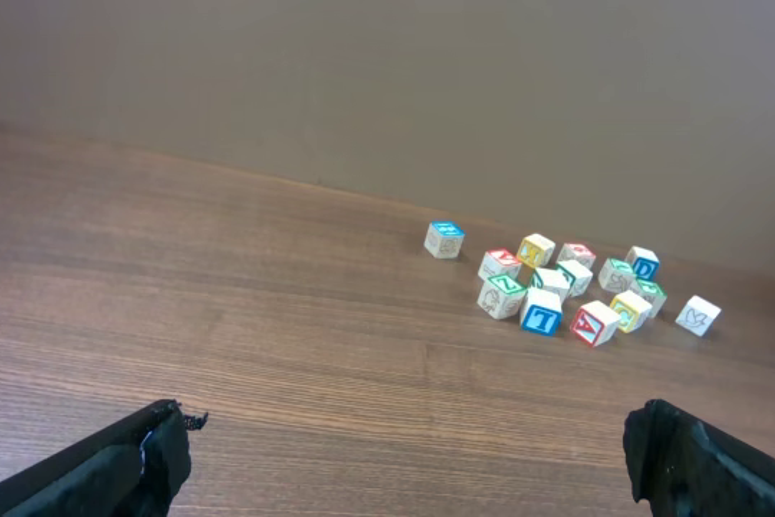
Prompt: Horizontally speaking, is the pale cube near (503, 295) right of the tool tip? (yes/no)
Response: Yes

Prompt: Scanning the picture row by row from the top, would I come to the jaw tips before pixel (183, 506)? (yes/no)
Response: Yes

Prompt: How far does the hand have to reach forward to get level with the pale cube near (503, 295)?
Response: About 11.8 inches

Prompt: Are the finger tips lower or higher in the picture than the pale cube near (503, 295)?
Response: Lower

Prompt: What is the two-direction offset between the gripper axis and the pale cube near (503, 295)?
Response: Right 3.1 inches, down 5.7 inches

